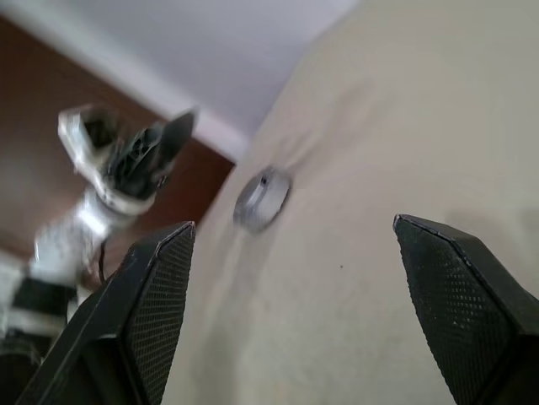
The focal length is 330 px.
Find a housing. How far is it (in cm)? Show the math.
Location: (262, 198)
Endpoints: (244, 227), (280, 169)
Size in pixels = sqrt((280 - 244)**2 + (227 - 169)**2) = 68 px
Physical size ~ 9.3 cm
Distance = focal length * physical size / size in pixels = 330 * 9.3 / 68 = 45.1 cm
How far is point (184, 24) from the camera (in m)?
0.889
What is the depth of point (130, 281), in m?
0.066
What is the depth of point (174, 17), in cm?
88.0
